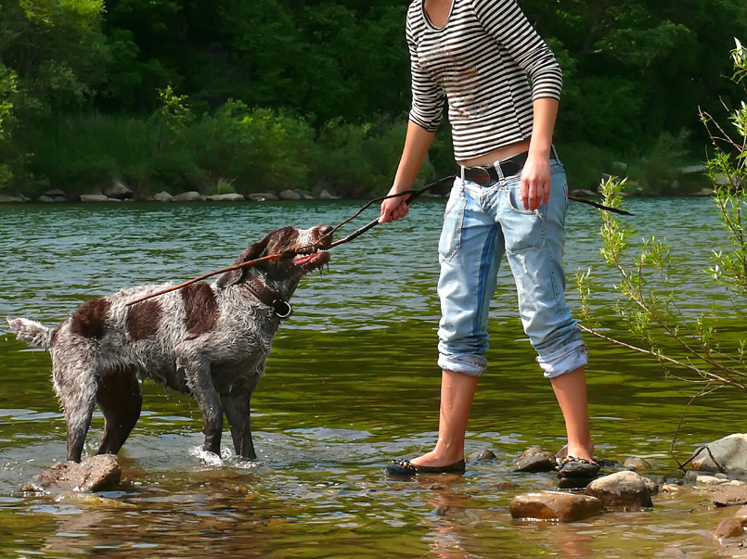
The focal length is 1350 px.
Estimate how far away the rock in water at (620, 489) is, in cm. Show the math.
Edges: (585, 490), (654, 489)
Physical size ~ 30.3 cm
Size in pixels = sqrt((654 - 585)**2 + (490 - 489)**2) = 69 px
Depth = focal length * physical size / size in pixels = 1350 * 30.3 / 69 = 592.8 cm
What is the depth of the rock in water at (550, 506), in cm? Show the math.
Edges: (510, 503), (602, 510)
Physical size ~ 39.8 cm
Size in pixels = sqrt((602 - 510)**2 + (510 - 503)**2) = 92 px
Depth = focal length * physical size / size in pixels = 1350 * 39.8 / 92 = 584.0 cm
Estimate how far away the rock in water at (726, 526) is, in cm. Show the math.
Edges: (713, 531), (744, 531)
Physical size ~ 12.3 cm
Size in pixels = 744 - 713 = 31 px
Depth = focal length * physical size / size in pixels = 1350 * 12.3 / 31 = 535.6 cm
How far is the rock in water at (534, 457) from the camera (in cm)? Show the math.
Edges: (513, 464), (556, 462)
Physical size ~ 22.0 cm
Size in pixels = sqrt((556 - 513)**2 + (464 - 462)**2) = 43 px
Depth = focal length * physical size / size in pixels = 1350 * 22.0 / 43 = 690.7 cm
